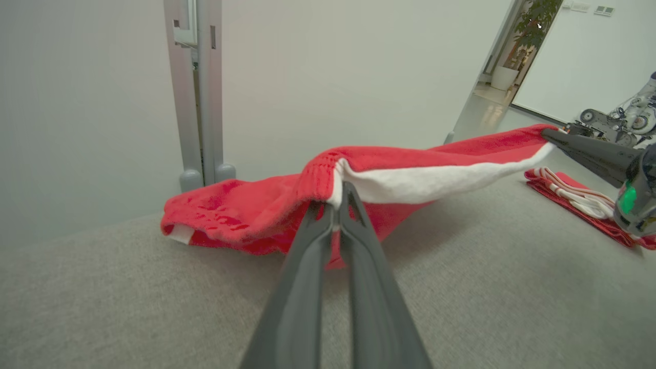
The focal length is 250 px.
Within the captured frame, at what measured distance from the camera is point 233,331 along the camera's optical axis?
0.148 m

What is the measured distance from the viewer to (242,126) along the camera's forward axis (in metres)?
0.525

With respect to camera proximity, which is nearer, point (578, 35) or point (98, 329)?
point (98, 329)

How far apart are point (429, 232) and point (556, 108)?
3893 millimetres

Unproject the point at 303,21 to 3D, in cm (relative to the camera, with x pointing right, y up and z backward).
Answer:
(-4.7, 30.1, -48.4)

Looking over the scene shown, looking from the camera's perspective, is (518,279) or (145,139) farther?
(145,139)

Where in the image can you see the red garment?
[246,215]

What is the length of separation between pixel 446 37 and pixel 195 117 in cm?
74.4

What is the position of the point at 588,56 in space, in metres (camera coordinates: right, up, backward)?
(2.894, 1.322, -2.619)

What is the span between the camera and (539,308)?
20.3 centimetres

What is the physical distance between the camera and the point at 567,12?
2.730 m

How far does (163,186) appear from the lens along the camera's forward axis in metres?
0.487

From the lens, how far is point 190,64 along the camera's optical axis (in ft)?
1.353

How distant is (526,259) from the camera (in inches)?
9.99

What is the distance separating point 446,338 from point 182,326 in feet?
0.559

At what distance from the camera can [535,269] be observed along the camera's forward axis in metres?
0.243

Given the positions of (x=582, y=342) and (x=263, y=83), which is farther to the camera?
(x=263, y=83)

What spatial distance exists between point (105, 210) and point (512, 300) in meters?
0.611
